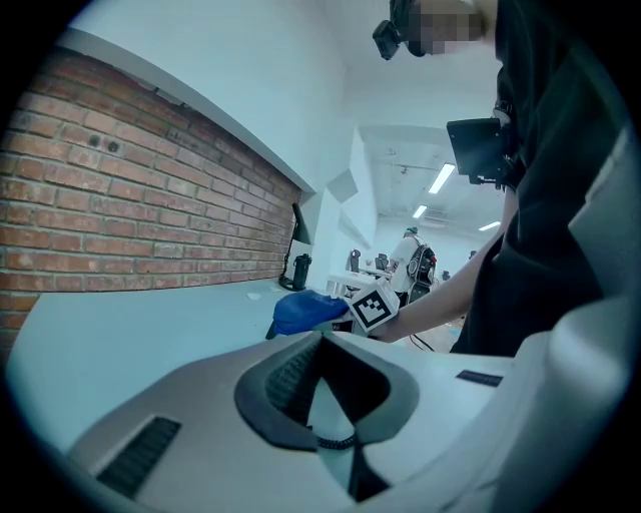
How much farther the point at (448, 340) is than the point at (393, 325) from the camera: 224 centimeters.
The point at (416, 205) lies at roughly 496 centimeters from the camera.
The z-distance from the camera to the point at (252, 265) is 81 centimeters.
